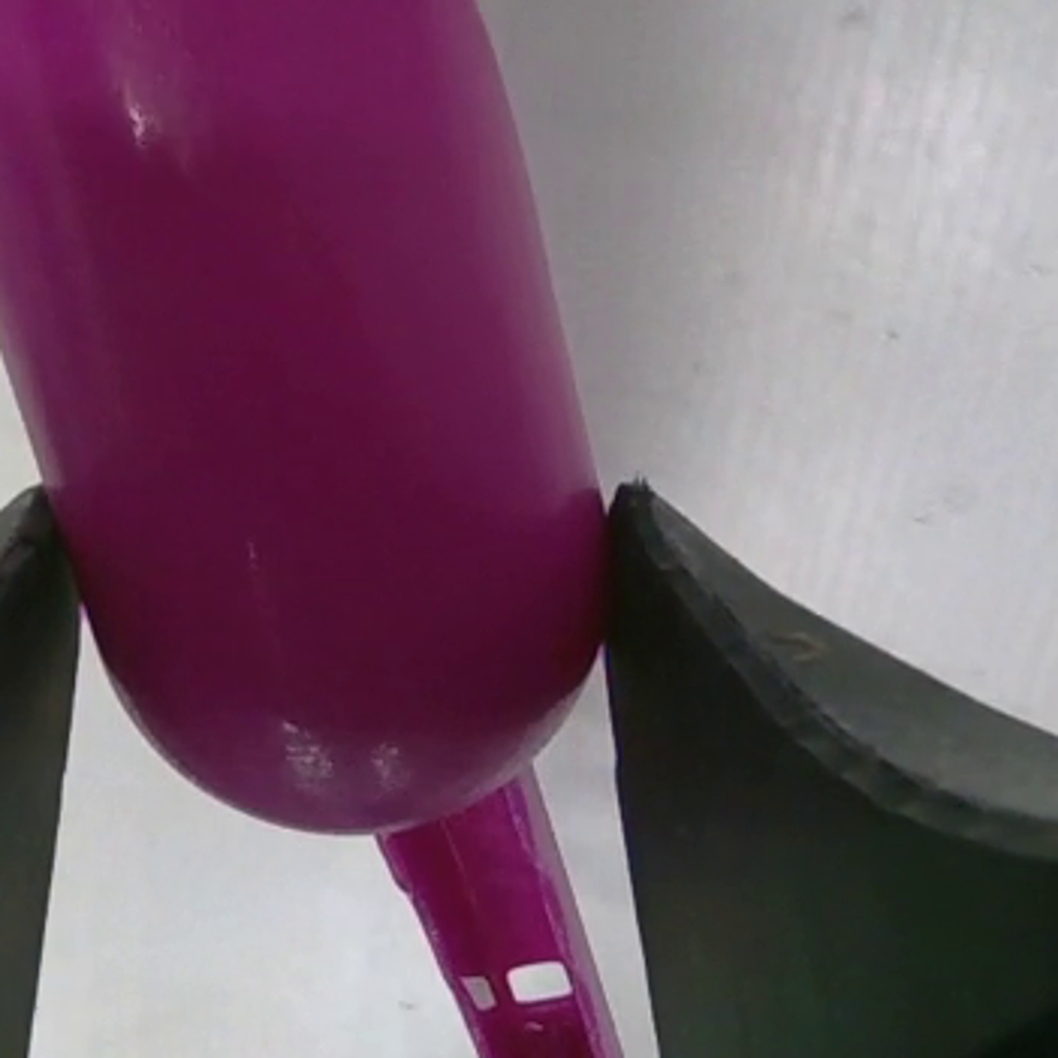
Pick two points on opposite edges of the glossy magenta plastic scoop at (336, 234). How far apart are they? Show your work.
Real span ≈ 5.1 cm
Edge pixels: (5, 345), (523, 173)
Span in pixels = √((523 - 5)² + (345 - 173)²) = 546 px
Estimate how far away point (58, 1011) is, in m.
0.325
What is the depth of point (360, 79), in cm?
11.0
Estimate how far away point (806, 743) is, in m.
0.079
